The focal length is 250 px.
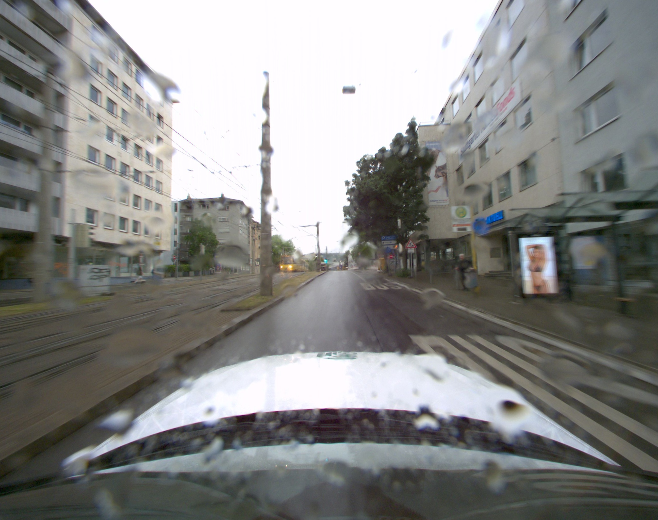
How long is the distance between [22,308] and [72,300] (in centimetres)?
165

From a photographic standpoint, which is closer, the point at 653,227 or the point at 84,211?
the point at 653,227

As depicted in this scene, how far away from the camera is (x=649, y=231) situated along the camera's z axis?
8.18m

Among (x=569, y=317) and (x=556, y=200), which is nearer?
(x=569, y=317)

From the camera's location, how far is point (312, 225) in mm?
37966

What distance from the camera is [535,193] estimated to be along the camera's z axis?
12519 mm

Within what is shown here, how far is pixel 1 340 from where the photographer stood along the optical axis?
16.3 ft

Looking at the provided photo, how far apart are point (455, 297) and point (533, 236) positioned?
2.86 metres

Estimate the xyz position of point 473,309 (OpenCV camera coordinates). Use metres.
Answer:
(3.95, 1.43, 6.94)

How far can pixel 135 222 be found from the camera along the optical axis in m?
26.5

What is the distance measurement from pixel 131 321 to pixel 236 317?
2777 mm

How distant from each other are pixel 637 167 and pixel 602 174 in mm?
2992

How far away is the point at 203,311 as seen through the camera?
7.25 m

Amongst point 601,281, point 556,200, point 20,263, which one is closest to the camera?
point 601,281

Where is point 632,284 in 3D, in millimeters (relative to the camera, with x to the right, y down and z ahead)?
(10770, 925, 8872)

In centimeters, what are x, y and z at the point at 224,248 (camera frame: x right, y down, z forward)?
(-2560, -229, 5766)

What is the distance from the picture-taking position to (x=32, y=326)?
601 cm

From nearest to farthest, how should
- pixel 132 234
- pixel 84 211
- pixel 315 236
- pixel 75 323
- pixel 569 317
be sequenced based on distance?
pixel 569 317 → pixel 75 323 → pixel 84 211 → pixel 132 234 → pixel 315 236

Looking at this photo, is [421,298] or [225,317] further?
[421,298]

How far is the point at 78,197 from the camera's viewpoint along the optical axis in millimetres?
20501

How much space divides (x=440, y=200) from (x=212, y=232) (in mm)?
46969

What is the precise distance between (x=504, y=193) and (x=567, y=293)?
8.89 metres

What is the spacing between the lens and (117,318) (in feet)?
22.3
